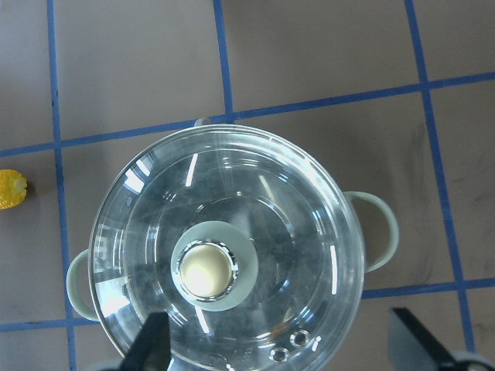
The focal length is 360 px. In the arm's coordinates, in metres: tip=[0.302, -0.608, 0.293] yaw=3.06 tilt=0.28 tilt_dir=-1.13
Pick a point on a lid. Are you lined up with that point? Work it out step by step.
Lid: at (224, 229)
Going straight down, the gripper lands at: (290, 274)
Gap right in the image ≈ -0.050 m
Gap up in the image ≈ 0.041 m
Image right, in the arm's axes = (cos(yaw), sin(yaw)) = (cos(3.06), sin(3.06)) = (-0.997, 0.082)
Image up, in the arm's axes = (-sin(yaw), cos(yaw)) = (-0.082, -0.997)
Move = gap right × image right + gap up × image up = -0.050 × (-0.997, 0.082) + 0.041 × (-0.082, -0.997) = (0.046, -0.045) m
New position = tip + move = (0.302, -0.608) + (0.046, -0.045) = (0.348, -0.653) m
Length of the move = √(0.046² + (-0.045)²) = 0.064 m
Lined up (within 0.02 m)? 0.064 ≥ 0.02, so no
